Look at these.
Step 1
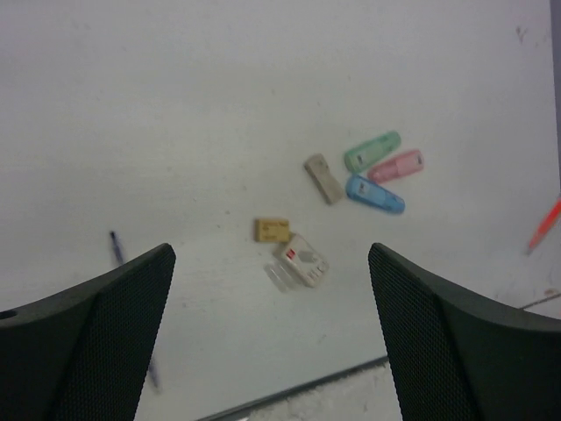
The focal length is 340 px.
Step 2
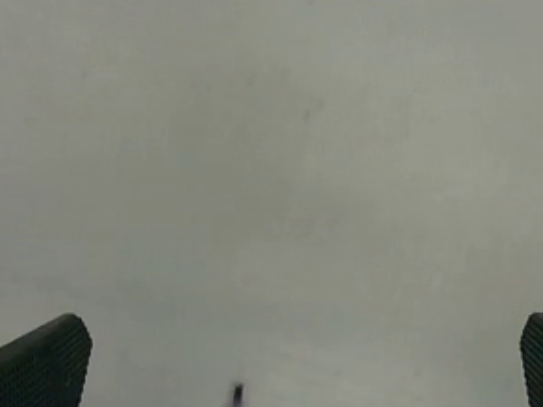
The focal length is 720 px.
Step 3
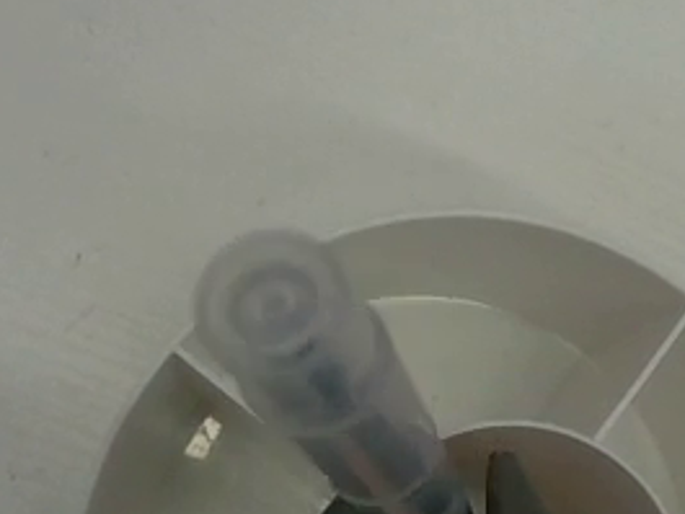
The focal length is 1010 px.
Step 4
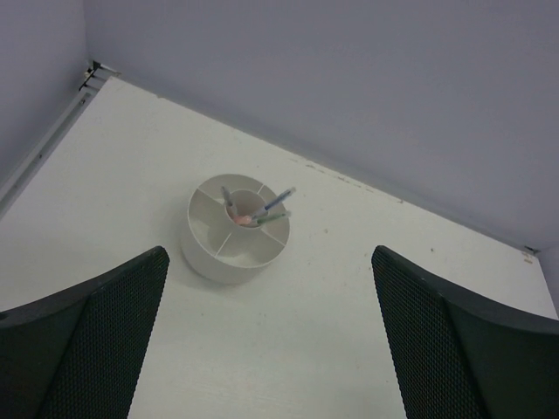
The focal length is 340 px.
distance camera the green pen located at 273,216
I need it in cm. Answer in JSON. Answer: {"answer_cm": 43.6}
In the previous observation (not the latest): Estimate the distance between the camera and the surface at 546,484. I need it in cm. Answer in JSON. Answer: {"answer_cm": 17.0}
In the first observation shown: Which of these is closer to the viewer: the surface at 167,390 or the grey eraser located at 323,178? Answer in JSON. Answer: {"answer": "surface at 167,390"}
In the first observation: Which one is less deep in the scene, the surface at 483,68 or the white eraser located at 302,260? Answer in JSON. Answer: {"answer": "white eraser located at 302,260"}
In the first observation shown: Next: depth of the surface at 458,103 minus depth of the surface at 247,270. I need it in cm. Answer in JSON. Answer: {"answer_cm": 14.5}
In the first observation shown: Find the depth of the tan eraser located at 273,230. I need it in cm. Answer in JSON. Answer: {"answer_cm": 33.2}
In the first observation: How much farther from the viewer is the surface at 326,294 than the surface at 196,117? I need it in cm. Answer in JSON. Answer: {"answer_cm": 6.1}
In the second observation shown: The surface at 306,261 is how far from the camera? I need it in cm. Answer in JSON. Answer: {"answer_cm": 28.8}
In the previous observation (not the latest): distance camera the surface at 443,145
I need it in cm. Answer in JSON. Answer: {"answer_cm": 30.3}
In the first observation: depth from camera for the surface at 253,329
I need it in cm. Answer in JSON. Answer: {"answer_cm": 33.4}
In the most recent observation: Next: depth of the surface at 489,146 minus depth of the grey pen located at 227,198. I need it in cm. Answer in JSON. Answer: {"answer_cm": 22.6}
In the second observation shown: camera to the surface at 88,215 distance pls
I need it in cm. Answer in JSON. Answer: {"answer_cm": 28.3}
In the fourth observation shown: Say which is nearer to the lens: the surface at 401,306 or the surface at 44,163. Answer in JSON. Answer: {"answer": "surface at 401,306"}
